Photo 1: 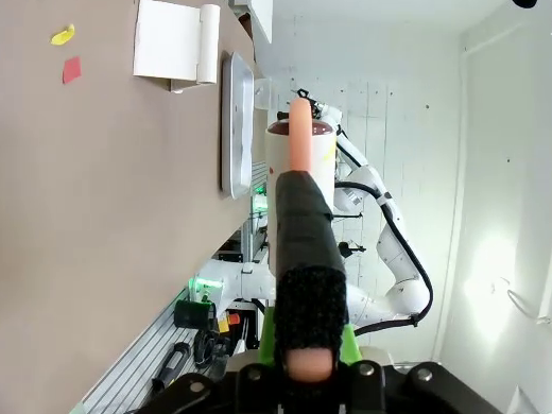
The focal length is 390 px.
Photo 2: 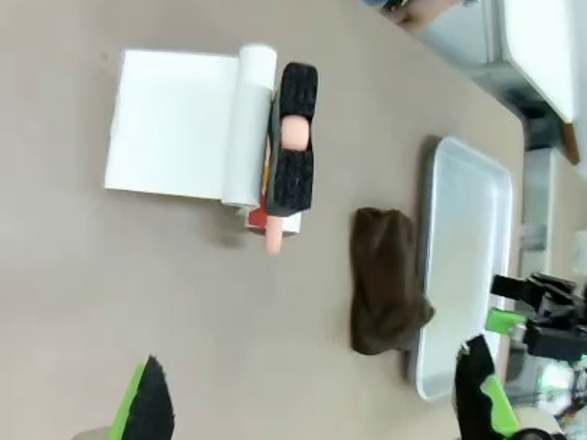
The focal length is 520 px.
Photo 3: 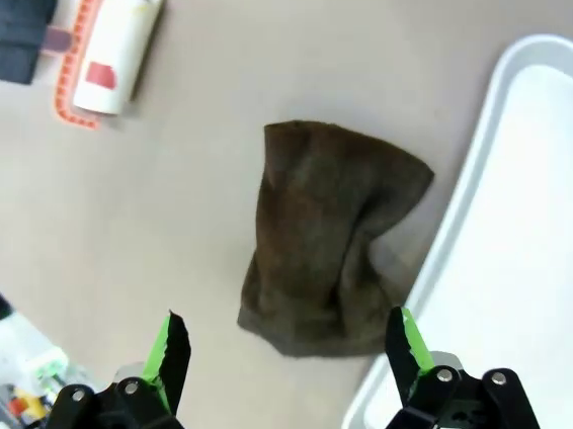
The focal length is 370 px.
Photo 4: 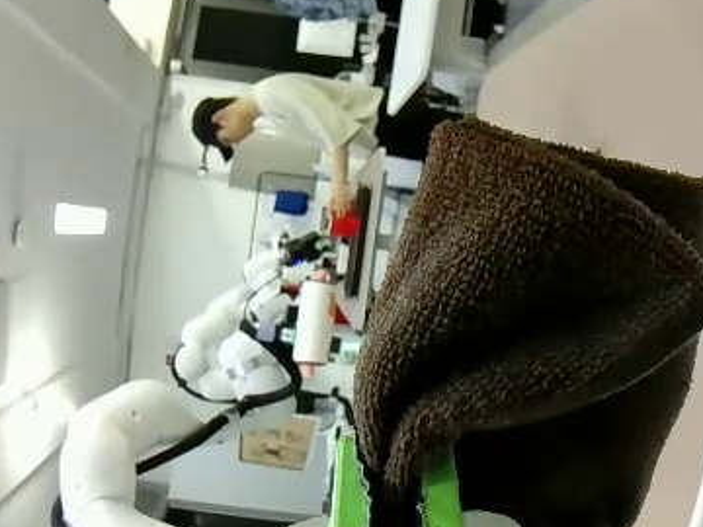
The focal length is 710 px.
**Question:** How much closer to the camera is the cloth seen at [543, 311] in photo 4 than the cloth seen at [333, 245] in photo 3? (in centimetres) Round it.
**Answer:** 10 cm.

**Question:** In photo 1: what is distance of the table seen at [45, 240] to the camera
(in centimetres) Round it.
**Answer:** Roughly 29 cm.

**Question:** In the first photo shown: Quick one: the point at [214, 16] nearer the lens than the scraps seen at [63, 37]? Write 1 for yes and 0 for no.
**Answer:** 0

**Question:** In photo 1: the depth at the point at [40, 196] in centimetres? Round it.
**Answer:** Roughly 28 cm.

